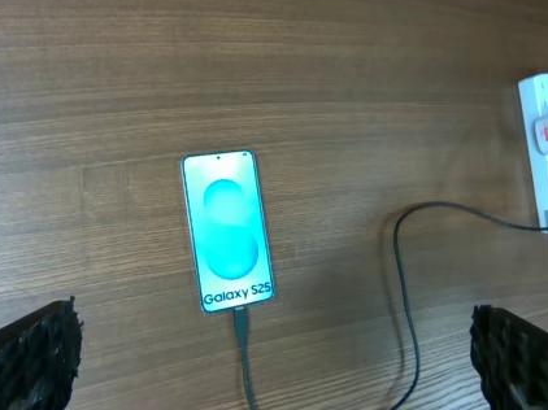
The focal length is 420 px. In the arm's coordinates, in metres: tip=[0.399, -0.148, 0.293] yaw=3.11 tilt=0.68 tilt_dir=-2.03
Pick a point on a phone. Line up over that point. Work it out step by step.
Phone: at (224, 201)
Going straight down, the gripper lands at: (173, 264)
Error right in the picture ≈ 0.043 m
Error up in the picture ≈ 0.058 m
Picture right, in the arm's axes = (cos(yaw), sin(yaw)) = (cos(3.11), sin(3.11)) = (-1.000, 0.032)
Picture up, in the arm's axes = (-sin(yaw), cos(yaw)) = (-0.032, -1.000)
Move = error right × picture right + error up × picture up = 0.043 × (-1.000, 0.032) + 0.058 × (-0.032, -1.000) = (-0.045, -0.057) m
New position = tip + move = (0.399, -0.148) + (-0.045, -0.057) = (0.354, -0.205) m
Length of the move = √((-0.045)² + (-0.057)²) = 0.073 m
Lined up before the move (within 0.02 m)? 0.073 ≥ 0.02, so no
